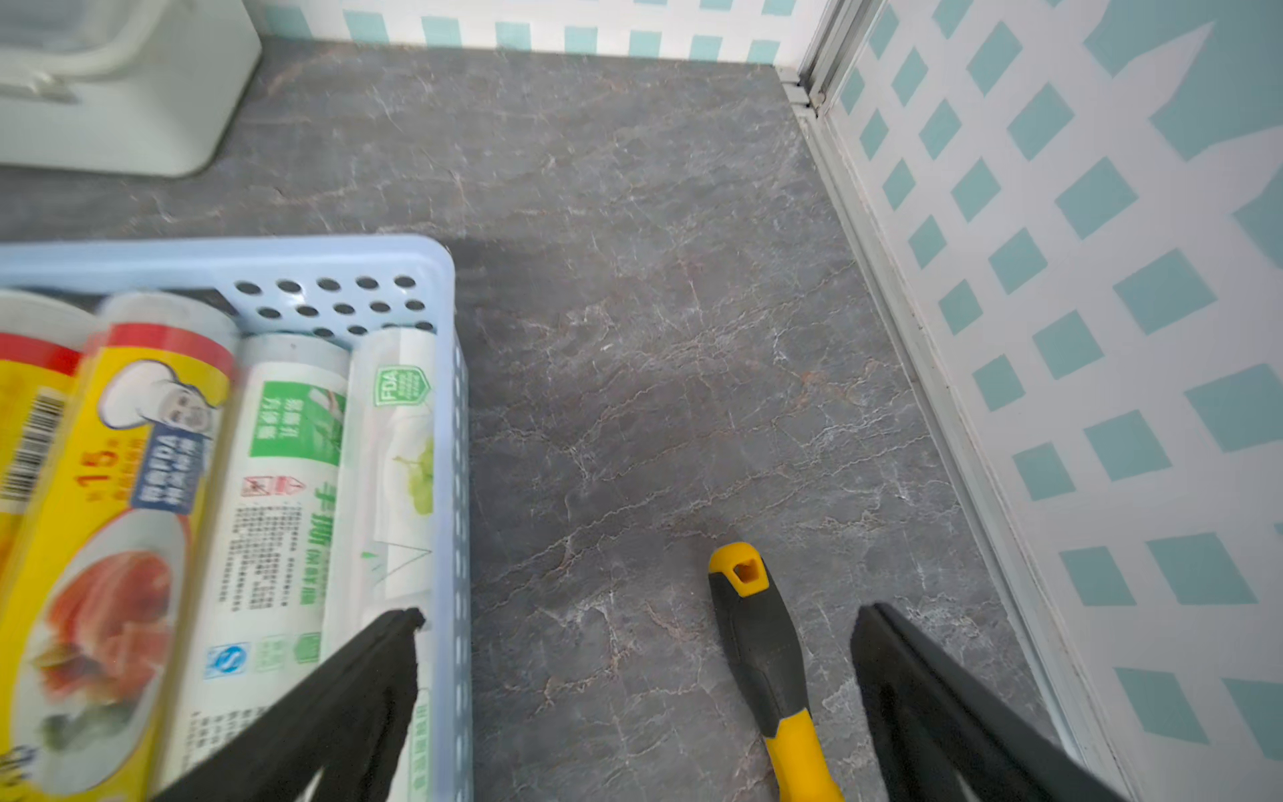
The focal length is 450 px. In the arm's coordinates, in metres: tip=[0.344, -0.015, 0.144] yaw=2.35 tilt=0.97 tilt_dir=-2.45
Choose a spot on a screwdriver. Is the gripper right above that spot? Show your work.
Screwdriver: at (755, 625)
Where the gripper would land: (598, 650)
Error right in the picture: about 0.066 m
Error up in the picture: about 0.010 m
Picture right, in the arm's axes = (cos(yaw), sin(yaw)) = (cos(2.35), sin(2.35)) = (-0.703, 0.711)
Picture up, in the arm's axes = (-sin(yaw), cos(yaw)) = (-0.711, -0.703)
Move = error right * picture right + error up * picture up = 0.066 * (-0.703, 0.711) + 0.010 * (-0.711, -0.703) = (-0.054, 0.040) m
Target = tip + move = (0.344, -0.015) + (-0.054, 0.040) = (0.290, 0.025) m
Length of the move = sqrt((-0.054)^2 + 0.040^2) = 0.067 m
Lined up (within 0.02 m)? 0.067 >= 0.02, so no
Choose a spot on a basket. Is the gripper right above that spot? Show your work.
Basket: at (336, 288)
Where the gripper would land: (598, 650)
Error right in the picture: about -0.125 m
Error up in the picture: about 0.130 m
Picture right, in the arm's axes = (cos(yaw), sin(yaw)) = (cos(2.35), sin(2.35)) = (-0.703, 0.711)
Picture up, in the arm's axes = (-sin(yaw), cos(yaw)) = (-0.711, -0.703)
Move = error right * picture right + error up * picture up = -0.125 * (-0.703, 0.711) + 0.130 * (-0.711, -0.703) = (-0.005, -0.180) m
Target = tip + move = (0.344, -0.015) + (-0.005, -0.180) = (0.339, -0.195) m
Length of the move = sqrt((-0.005)^2 + (-0.180)^2) = 0.180 m
Lined up (within 0.02 m)? 0.180 >= 0.02, so no
